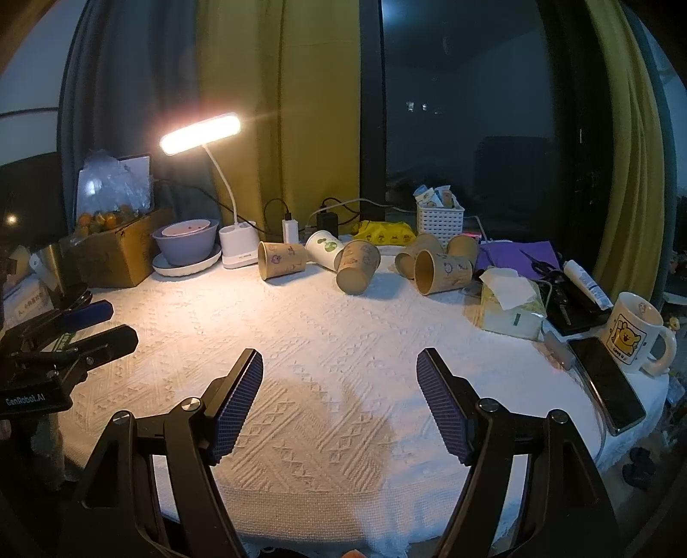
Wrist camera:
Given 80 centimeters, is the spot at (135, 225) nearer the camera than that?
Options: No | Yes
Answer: Yes
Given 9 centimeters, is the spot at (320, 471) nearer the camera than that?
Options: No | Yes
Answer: No
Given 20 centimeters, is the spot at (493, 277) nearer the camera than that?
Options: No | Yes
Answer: No
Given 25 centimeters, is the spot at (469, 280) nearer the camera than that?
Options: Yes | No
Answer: No
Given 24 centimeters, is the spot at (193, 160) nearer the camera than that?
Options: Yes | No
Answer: No
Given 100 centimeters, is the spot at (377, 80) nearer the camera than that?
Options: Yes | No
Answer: Yes
